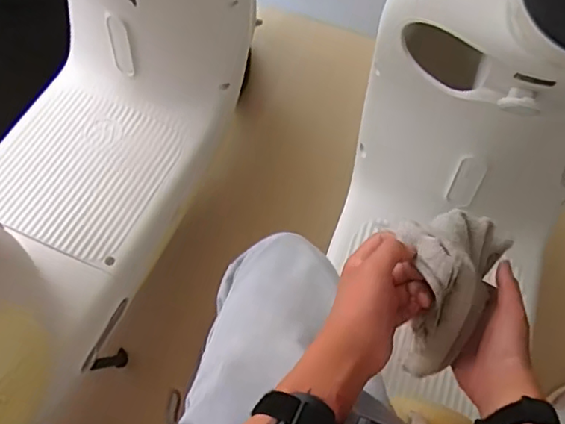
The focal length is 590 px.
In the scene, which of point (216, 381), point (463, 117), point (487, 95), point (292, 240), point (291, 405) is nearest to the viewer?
point (291, 405)

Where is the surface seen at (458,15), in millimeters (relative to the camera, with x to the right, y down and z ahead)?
(168, -188, 552)

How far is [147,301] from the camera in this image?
1.363m

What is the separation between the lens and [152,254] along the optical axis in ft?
3.501

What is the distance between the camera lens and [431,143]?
903mm

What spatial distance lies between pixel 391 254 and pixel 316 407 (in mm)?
138

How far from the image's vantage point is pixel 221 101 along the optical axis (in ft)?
3.646

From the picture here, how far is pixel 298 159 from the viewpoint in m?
1.614

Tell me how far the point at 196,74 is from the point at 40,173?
1.074ft

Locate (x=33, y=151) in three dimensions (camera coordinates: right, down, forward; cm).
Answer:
(-44.6, -10.9, 107.4)

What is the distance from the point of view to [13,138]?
1.097 m

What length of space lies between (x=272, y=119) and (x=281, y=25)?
0.799 feet

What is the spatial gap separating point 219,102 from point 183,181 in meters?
0.162

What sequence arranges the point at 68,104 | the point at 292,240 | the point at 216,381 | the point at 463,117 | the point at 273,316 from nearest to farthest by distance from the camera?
the point at 216,381
the point at 273,316
the point at 292,240
the point at 463,117
the point at 68,104

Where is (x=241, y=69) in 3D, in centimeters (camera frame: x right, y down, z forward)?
(-7.6, -26.7, 109.9)

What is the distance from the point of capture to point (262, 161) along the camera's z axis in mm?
1603

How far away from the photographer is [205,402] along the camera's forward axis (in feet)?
1.618

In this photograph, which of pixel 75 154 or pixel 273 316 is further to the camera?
pixel 75 154

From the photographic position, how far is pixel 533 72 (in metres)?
0.554

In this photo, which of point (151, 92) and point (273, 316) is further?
point (151, 92)

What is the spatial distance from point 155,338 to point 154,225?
430 mm

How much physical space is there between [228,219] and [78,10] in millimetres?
649

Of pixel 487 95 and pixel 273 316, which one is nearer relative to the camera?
pixel 273 316
